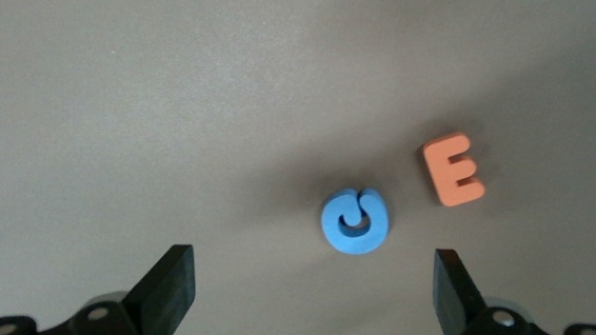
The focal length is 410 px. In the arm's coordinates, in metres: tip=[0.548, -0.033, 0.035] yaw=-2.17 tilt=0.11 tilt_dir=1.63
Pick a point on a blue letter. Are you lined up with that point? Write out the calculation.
Blue letter: at (357, 220)
Where the gripper would land: (325, 231)
Offset right in the picture ~ 0.016 m
Offset up in the picture ~ 0.005 m
Picture right, in the arm's axes = (cos(yaw), sin(yaw)) = (cos(-2.17), sin(-2.17)) = (-0.564, -0.826)
Picture up, in the arm's axes = (-sin(yaw), cos(yaw)) = (0.826, -0.564)
Move = offset right * picture right + offset up * picture up = 0.016 * (-0.564, -0.826) + 0.005 * (0.826, -0.564) = (-0.005, -0.016) m
Target = tip + move = (0.548, -0.033) + (-0.005, -0.016) = (0.543, -0.049) m
Distance to move = sqrt((-0.005)**2 + (-0.016)**2) = 0.017 m
Lined up (within 0.02 m)? 0.017 < 0.02, so yes
